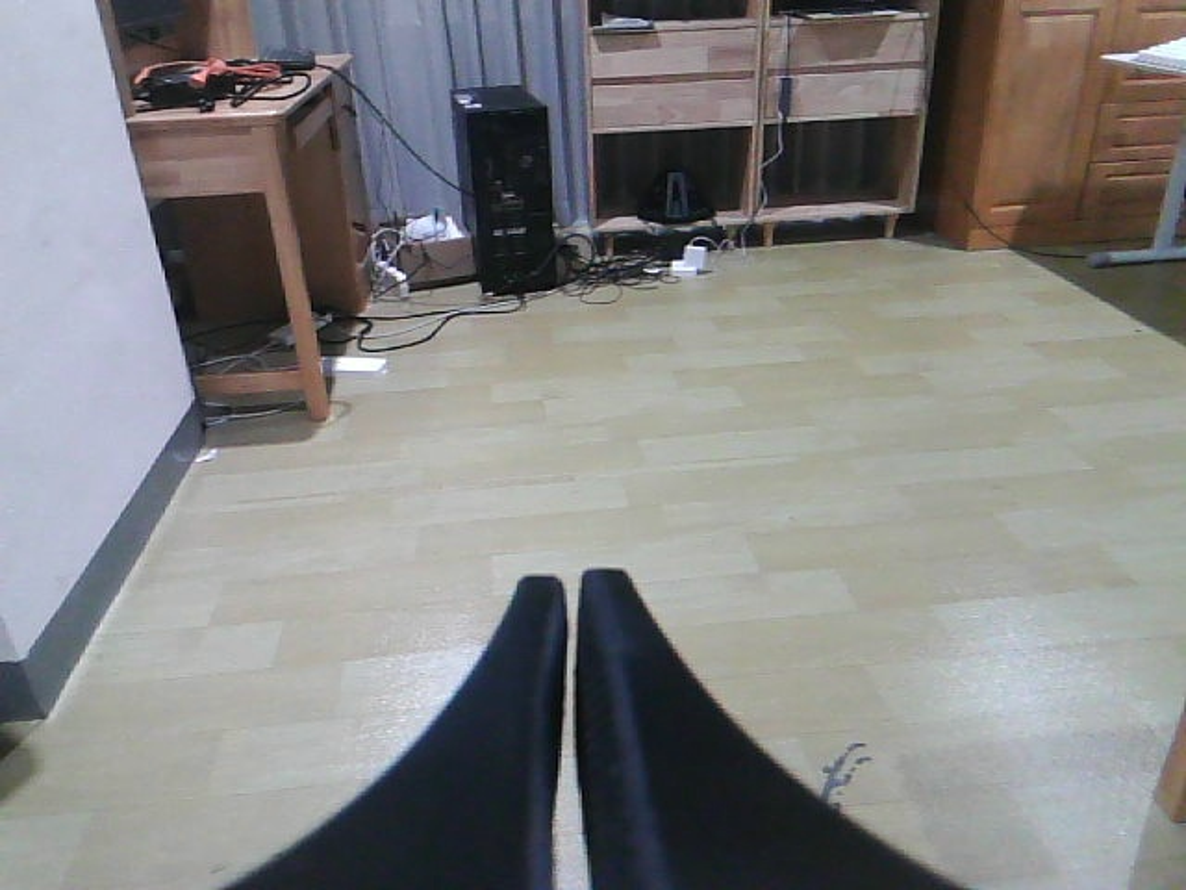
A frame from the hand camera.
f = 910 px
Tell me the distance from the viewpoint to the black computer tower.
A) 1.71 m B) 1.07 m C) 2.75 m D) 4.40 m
C)
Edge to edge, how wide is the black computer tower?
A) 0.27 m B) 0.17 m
A)
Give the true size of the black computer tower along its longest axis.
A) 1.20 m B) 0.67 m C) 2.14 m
B)
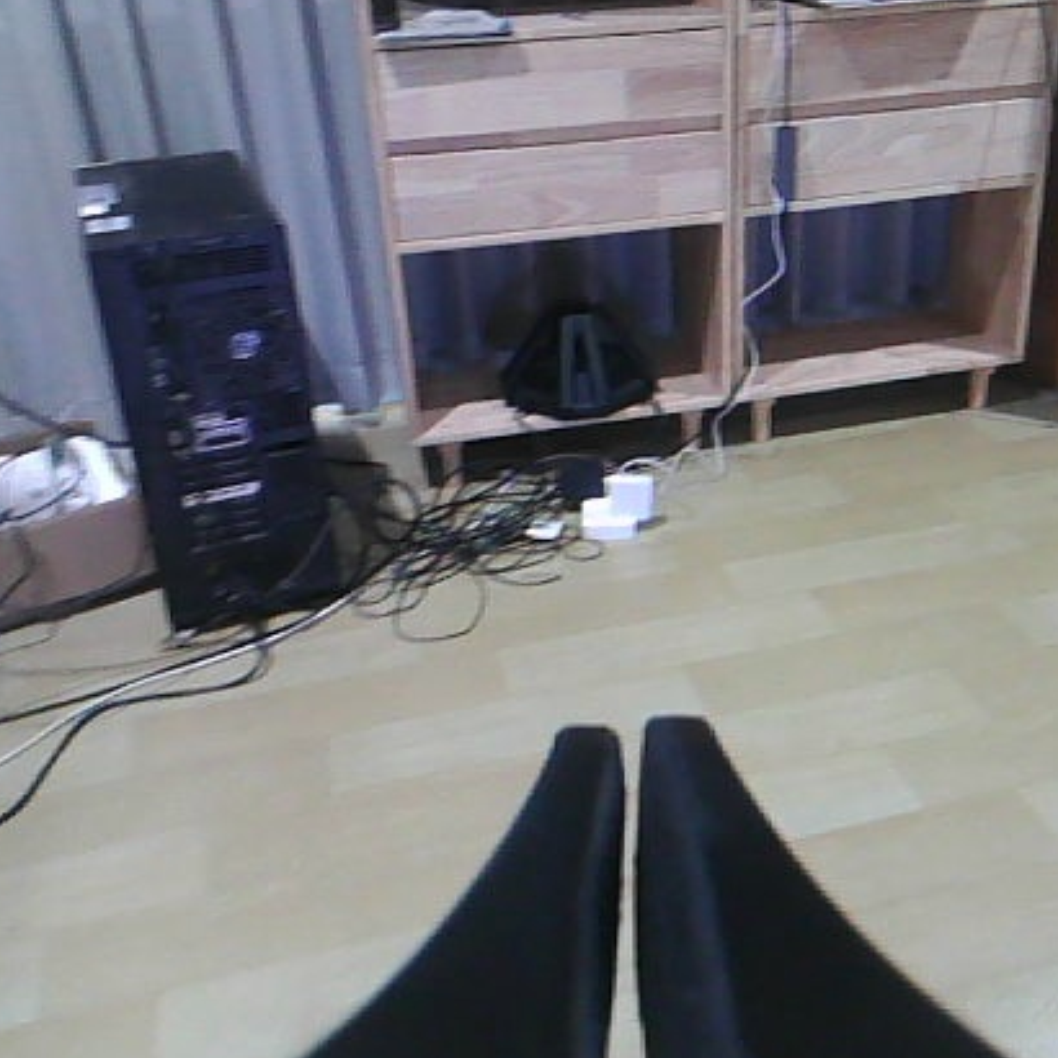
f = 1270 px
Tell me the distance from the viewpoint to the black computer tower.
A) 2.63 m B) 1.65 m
B)
